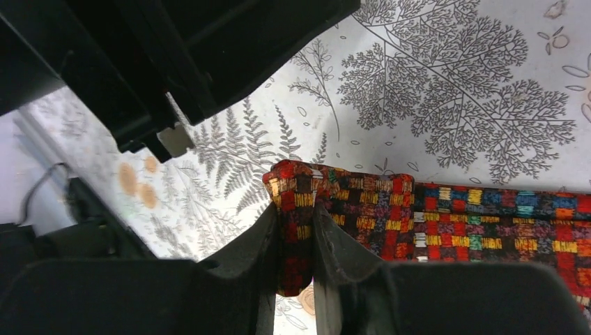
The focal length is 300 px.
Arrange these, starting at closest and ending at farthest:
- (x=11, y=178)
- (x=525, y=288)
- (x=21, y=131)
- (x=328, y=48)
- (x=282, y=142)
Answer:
(x=525, y=288) < (x=328, y=48) < (x=282, y=142) < (x=21, y=131) < (x=11, y=178)

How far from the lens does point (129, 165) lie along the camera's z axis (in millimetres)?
337

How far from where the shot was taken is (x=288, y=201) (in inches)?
4.94

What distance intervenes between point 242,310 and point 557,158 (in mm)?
161

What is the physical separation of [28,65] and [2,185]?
67.2 cm

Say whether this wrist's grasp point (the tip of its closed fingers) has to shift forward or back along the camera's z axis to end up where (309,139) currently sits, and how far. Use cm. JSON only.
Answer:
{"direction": "forward", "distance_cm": 6.0}

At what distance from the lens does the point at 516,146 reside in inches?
5.82

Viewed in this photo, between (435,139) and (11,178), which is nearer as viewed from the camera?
(435,139)

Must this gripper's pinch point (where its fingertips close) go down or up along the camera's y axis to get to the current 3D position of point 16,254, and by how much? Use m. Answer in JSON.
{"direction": "down", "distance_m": 0.063}

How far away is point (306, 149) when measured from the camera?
0.212m

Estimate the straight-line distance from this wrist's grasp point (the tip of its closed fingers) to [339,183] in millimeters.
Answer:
26

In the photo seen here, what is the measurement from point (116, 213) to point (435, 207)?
0.371 metres

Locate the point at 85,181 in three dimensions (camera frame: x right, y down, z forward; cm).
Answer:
(-28.9, 1.4, 40.5)

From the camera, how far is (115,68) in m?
0.066

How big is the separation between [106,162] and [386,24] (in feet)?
1.156

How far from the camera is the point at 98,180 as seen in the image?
38.3 centimetres

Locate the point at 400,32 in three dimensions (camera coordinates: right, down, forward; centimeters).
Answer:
(5.7, -7.7, 16.6)

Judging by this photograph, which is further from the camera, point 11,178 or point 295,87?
point 11,178

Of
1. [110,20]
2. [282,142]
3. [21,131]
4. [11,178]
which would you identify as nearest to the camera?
[110,20]

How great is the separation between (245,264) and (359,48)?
0.499ft

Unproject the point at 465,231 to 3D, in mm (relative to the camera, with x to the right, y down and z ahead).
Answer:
(87, 31, 156)

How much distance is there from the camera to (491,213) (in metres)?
0.154

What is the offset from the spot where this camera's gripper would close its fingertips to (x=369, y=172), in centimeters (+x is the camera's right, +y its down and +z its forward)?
(4.6, -1.8, 4.1)

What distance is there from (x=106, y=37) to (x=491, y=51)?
16.2cm

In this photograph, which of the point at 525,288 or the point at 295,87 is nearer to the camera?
the point at 525,288

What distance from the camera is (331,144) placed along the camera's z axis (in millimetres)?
201

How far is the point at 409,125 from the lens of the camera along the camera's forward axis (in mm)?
173
